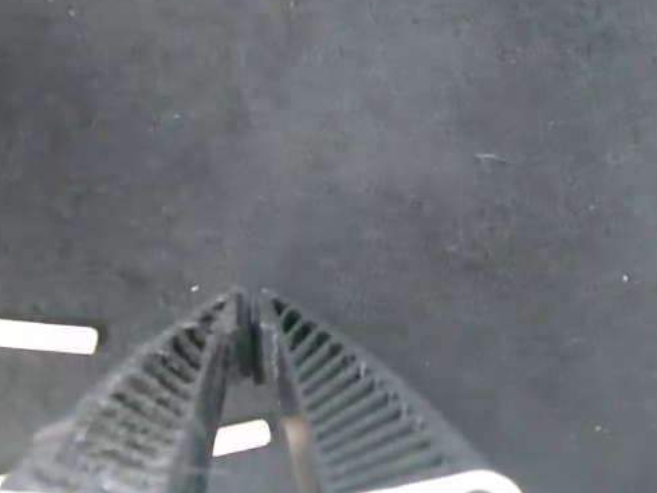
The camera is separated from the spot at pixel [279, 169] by 6.3 inches.
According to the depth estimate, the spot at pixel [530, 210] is 6.6 inches from the camera.
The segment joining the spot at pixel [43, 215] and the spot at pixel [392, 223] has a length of 3.5 inches.
